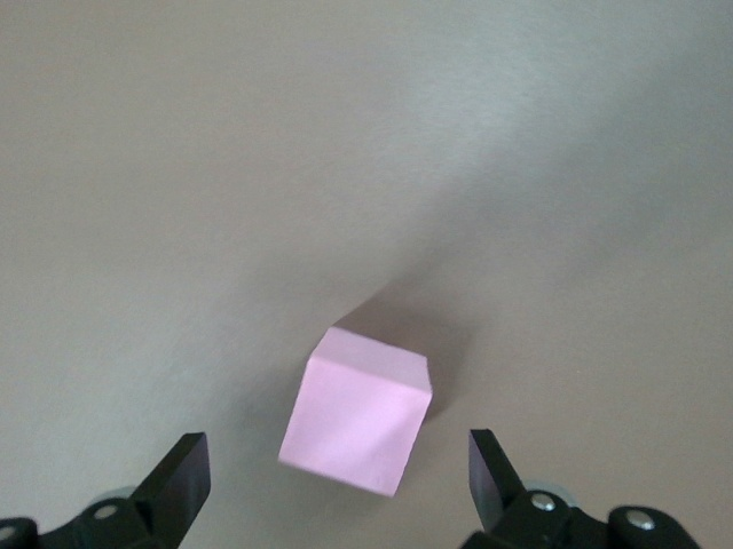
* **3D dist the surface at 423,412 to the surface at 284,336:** 0.105 metres
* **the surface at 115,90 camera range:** 0.262 metres
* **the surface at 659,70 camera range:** 0.240 metres
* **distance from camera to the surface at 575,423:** 0.272 metres
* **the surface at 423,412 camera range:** 0.214 metres
